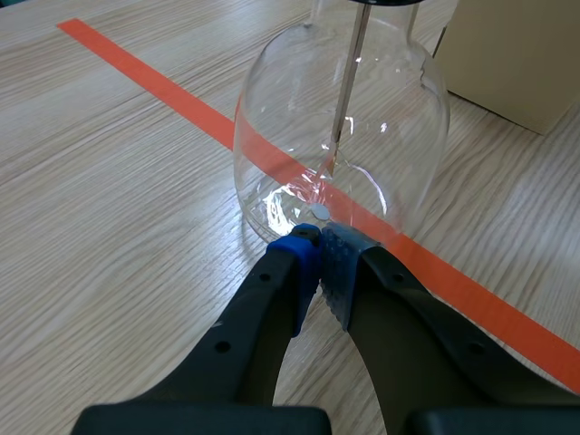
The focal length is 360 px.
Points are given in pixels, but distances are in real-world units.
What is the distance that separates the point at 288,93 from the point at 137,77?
0.189m

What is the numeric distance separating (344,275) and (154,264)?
0.108m

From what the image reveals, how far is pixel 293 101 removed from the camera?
13.3cm

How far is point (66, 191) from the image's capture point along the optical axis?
0.201 metres

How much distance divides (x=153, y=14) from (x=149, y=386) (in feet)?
1.067

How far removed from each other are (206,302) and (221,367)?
0.109 m

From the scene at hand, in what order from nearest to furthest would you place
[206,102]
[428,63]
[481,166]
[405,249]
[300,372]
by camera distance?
[428,63], [300,372], [405,249], [481,166], [206,102]

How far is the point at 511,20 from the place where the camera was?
0.719ft

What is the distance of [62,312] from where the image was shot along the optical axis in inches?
6.34

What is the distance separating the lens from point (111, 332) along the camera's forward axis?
0.157 meters

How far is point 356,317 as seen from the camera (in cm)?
10.7

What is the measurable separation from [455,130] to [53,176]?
0.854 ft

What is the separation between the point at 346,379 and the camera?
0.150 m

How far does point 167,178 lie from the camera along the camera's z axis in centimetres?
21.0

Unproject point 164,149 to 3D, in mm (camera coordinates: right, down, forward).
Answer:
(-81, -47, 223)

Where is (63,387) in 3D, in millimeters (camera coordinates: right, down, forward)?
(-93, 66, 143)

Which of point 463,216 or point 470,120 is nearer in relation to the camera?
point 463,216

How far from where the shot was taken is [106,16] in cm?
31.8

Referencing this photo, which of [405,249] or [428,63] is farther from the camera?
[405,249]

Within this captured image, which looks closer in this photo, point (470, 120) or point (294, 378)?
point (294, 378)

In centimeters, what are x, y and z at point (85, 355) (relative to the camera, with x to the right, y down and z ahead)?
(-8.9, 5.6, 15.1)

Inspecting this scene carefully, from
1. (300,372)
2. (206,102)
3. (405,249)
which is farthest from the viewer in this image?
(206,102)

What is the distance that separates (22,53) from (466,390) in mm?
365
